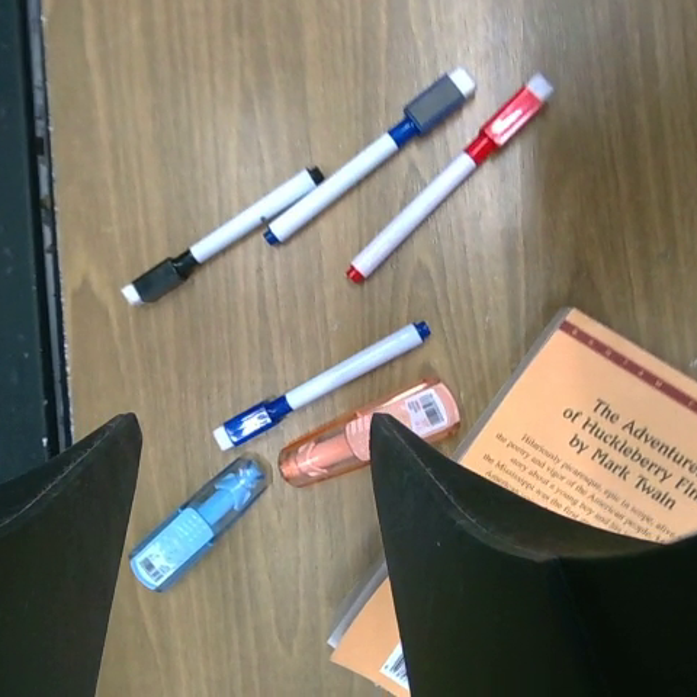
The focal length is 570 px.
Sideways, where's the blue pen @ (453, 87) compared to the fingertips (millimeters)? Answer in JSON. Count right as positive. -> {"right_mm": 83}
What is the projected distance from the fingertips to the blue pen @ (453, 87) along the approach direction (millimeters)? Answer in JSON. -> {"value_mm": 158}
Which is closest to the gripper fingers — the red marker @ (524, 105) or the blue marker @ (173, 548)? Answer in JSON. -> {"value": "blue marker"}
